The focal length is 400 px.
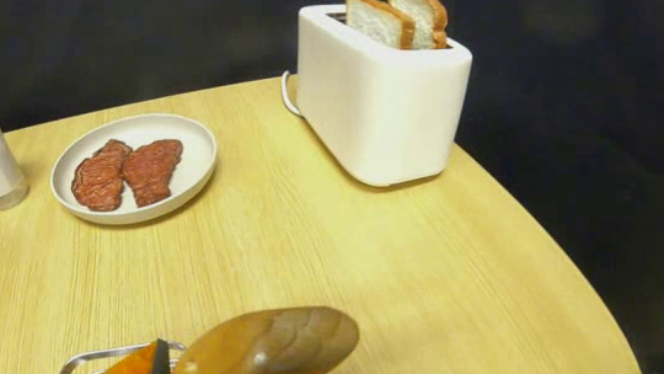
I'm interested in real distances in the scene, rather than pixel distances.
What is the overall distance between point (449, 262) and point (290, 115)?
0.304m

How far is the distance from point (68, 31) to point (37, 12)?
6.1cm

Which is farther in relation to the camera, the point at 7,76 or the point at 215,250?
the point at 7,76

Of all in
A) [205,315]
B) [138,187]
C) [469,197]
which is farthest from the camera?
[469,197]

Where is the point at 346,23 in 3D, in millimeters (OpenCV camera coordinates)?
(28, -203, 415)

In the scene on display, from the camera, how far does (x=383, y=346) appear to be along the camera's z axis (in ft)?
0.915

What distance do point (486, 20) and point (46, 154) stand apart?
775 mm

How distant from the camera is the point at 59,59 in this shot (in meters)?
0.468

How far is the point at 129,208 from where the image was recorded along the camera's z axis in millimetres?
358

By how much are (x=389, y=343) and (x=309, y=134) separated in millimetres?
305

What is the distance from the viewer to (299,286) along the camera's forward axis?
12.44 inches

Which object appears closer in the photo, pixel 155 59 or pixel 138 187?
pixel 138 187

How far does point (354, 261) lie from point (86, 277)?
9.39 inches

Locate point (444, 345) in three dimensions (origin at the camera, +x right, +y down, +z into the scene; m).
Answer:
(0.099, 0.135, 0.282)

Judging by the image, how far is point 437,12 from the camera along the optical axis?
336 mm

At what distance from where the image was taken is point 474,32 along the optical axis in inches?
26.26

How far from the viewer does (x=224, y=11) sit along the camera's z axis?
0.535 meters

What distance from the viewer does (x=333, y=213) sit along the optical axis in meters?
0.387

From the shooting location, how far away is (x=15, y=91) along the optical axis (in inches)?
18.30

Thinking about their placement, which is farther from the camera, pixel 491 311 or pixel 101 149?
pixel 101 149

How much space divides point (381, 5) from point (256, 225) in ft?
0.878

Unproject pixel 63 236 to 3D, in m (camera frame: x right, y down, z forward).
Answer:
(-0.262, 0.061, 0.324)

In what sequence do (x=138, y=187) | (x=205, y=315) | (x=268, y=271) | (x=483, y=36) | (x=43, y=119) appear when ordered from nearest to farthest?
(x=205, y=315)
(x=268, y=271)
(x=138, y=187)
(x=43, y=119)
(x=483, y=36)
